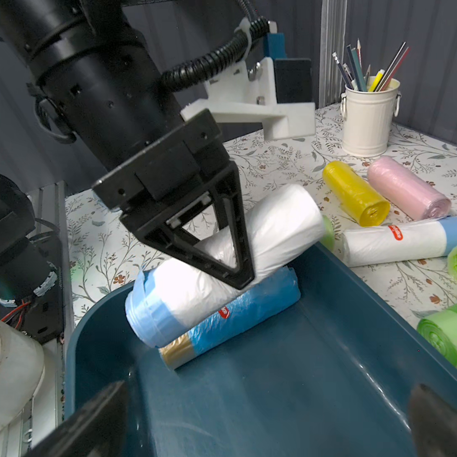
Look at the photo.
By my estimate, the white trash-bag roll located at (177, 295) is 186 mm from the camera.
Measured at the fingertips, my distance to the yellow roll located at (364, 204) is 346 mm.
The lateral shift required before the jaws line up with the white trash-bag roll located at (177, 295) is 62 mm to the left.
